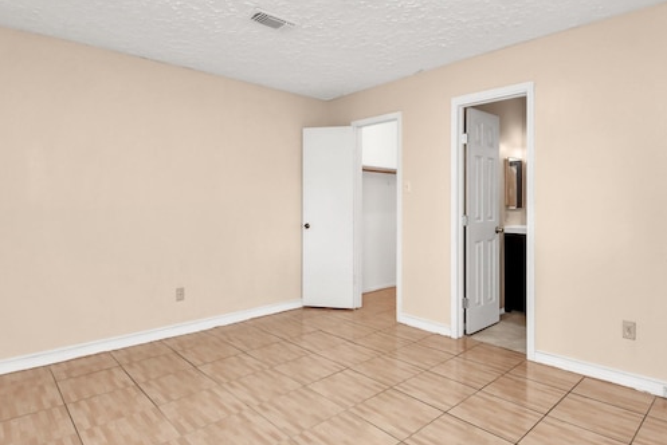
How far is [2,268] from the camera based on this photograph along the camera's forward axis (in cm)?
280

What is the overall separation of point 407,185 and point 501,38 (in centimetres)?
155

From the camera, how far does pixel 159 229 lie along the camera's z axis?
3.53 metres

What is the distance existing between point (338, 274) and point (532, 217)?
7.24 feet

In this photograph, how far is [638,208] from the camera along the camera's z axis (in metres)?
2.56

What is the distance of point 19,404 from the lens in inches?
95.4

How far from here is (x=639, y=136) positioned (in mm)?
2527

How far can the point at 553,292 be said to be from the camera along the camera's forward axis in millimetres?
2962

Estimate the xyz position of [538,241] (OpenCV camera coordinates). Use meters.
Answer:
(1.61, 0.15, 3.02)

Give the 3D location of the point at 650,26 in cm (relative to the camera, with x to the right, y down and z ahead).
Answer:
(206, -128, 245)

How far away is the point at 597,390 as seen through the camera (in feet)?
8.49

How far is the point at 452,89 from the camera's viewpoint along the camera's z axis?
3.48 meters

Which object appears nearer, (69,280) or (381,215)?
(69,280)

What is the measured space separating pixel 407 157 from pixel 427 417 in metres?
2.43

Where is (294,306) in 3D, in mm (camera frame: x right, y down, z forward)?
(-456, 984, 4583)

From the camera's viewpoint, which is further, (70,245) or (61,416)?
(70,245)

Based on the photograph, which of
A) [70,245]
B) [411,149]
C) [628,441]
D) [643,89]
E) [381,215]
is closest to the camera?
[628,441]

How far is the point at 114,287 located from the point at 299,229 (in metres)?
2.03

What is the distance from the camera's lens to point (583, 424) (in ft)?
7.25

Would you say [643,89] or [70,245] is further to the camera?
[70,245]

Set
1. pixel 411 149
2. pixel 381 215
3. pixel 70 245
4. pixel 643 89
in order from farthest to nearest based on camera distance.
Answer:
pixel 381 215 → pixel 411 149 → pixel 70 245 → pixel 643 89

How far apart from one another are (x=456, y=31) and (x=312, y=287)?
3.07 m

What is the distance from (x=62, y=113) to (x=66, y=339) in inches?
70.4
